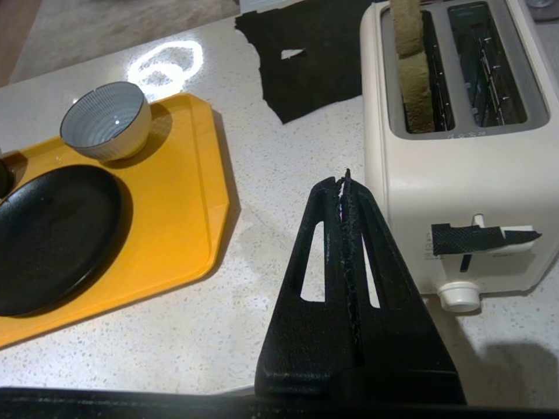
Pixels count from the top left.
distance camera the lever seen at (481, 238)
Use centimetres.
20.5
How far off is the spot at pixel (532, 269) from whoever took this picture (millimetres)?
257
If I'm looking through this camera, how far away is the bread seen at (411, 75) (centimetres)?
23.2
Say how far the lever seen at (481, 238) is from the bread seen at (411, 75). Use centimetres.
11.0
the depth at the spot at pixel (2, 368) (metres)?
0.409
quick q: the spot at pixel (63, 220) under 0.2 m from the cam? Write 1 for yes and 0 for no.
0
